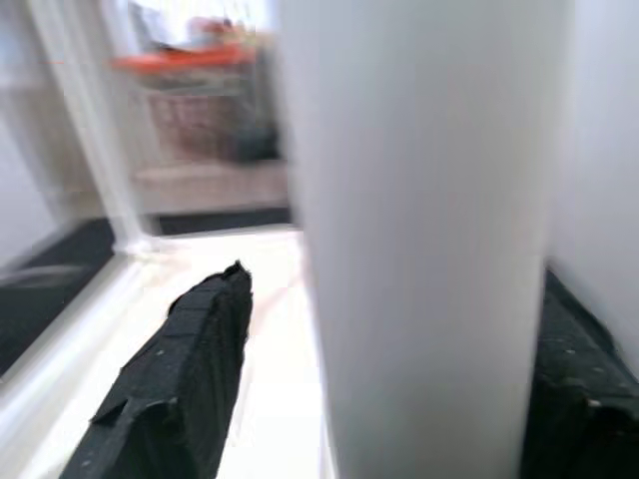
**How far does the camera sit from point (517, 50), in centimetres?**
3.6 cm.

**How much depth separates point (197, 336) from point (122, 239), in centimetres?**
51.8 cm.

**what is distance of point (203, 363) to the camera
I need it in centimetres.**
6.6 cm.

**Less than 10 cm from the camera: is that where point (116, 398) is?**
Yes.

